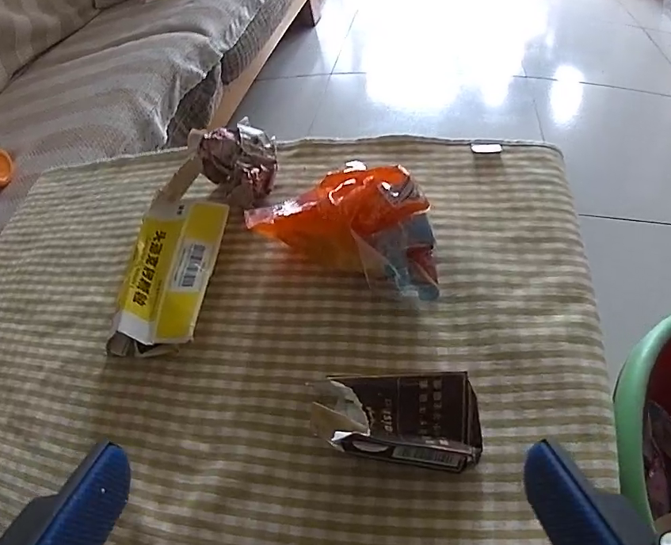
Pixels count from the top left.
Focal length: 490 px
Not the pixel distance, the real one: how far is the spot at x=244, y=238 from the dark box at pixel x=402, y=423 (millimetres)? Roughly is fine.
189 mm
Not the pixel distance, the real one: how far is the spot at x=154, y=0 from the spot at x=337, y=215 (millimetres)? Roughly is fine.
1196 mm
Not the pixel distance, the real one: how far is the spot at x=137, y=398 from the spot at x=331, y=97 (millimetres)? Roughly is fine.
1199 mm
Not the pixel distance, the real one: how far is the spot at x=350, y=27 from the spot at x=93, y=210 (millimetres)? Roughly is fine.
1541 mm
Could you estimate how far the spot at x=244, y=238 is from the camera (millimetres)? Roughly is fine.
359 mm
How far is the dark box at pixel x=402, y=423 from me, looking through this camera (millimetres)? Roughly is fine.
236 mm
